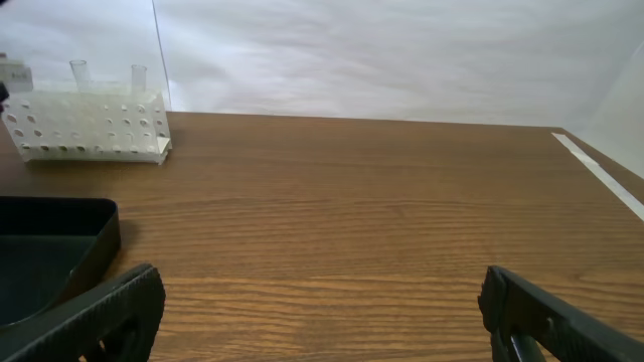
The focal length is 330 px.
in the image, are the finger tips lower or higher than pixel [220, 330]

Higher

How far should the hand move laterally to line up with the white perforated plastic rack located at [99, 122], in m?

Left 0.299 m

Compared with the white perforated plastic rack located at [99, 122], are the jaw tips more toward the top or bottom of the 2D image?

Bottom

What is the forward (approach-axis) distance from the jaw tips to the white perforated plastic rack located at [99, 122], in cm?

29.8 cm

